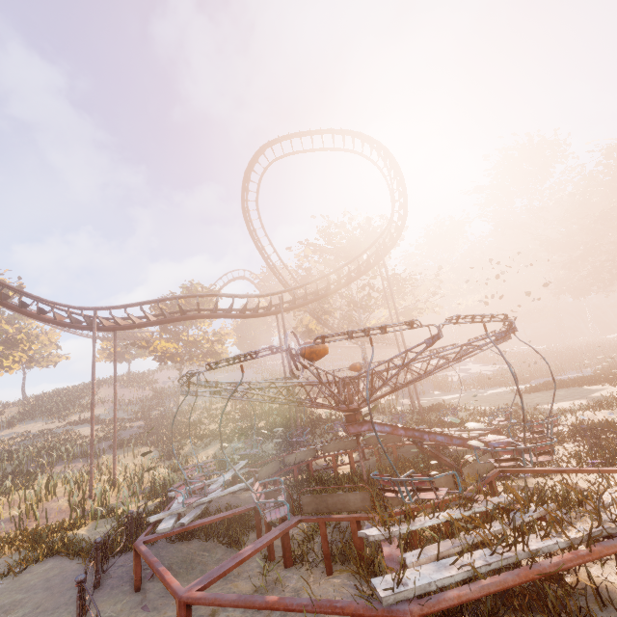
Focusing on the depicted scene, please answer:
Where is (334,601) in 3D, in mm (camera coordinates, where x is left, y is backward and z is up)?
(-308, -3715, -3523)

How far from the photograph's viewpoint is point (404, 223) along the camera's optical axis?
2236 centimetres

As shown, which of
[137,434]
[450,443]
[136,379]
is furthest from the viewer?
[136,379]

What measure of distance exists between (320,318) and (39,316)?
20.3 m

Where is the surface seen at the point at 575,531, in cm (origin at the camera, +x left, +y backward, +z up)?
(-353, -409, -296)

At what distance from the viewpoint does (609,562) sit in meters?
4.62

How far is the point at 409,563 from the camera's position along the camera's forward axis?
4.08 m

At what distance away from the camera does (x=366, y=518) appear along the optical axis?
19.5 feet

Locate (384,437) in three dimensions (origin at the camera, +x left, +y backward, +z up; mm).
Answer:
(-3036, -12375, -5163)

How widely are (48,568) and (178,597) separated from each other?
691 centimetres

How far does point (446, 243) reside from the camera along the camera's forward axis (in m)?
59.2

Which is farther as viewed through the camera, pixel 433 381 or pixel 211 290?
pixel 211 290

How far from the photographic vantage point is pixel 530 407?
1805 centimetres

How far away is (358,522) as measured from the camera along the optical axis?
238 inches

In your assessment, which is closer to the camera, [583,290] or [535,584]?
[535,584]

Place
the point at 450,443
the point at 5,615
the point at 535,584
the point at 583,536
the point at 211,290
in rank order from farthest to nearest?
the point at 211,290 → the point at 450,443 → the point at 5,615 → the point at 535,584 → the point at 583,536

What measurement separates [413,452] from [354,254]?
77.3 ft

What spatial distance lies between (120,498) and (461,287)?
56861 mm

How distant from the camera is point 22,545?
32.1 ft

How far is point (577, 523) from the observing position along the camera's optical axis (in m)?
4.28

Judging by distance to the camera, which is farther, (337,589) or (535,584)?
(337,589)

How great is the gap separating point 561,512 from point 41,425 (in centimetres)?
5057

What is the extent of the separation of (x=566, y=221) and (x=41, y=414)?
84.0 meters
